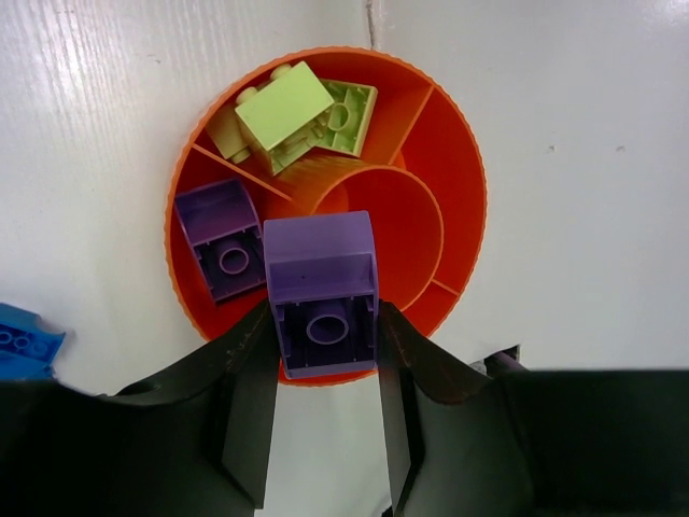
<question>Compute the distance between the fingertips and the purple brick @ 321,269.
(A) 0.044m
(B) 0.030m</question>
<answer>B</answer>
